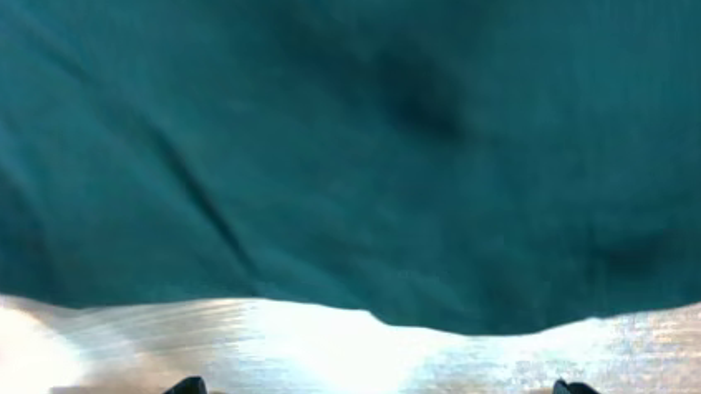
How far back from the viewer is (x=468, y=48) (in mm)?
121

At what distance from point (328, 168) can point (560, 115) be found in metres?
0.071

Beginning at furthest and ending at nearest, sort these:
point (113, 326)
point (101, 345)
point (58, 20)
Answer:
point (101, 345) > point (113, 326) > point (58, 20)

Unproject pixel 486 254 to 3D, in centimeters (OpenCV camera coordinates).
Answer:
(3.9, 1.6, 15.1)

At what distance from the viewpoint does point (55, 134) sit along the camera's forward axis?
0.742 ft

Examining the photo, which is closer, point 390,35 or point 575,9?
point 575,9

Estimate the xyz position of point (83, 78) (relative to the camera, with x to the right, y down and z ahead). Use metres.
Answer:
(-0.092, -0.041, 0.195)

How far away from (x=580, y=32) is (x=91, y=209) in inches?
8.35

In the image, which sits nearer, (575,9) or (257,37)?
(575,9)

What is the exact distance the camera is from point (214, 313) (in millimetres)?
252

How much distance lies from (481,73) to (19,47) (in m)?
0.171

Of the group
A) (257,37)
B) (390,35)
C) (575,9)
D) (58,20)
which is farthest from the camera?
(58,20)

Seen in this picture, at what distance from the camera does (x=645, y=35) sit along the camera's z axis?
10.2 centimetres

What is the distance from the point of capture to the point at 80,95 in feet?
0.664

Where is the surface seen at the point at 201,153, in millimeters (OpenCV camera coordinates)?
(-50, -15, 186)

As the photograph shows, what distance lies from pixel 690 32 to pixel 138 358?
1.079ft

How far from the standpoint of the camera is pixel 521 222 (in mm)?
143

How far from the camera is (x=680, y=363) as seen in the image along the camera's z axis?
144 mm

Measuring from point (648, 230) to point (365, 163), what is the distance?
7.7cm

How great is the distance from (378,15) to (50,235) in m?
0.214

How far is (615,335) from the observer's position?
0.149 meters

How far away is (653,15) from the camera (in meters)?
0.099

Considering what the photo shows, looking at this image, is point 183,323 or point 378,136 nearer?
point 378,136
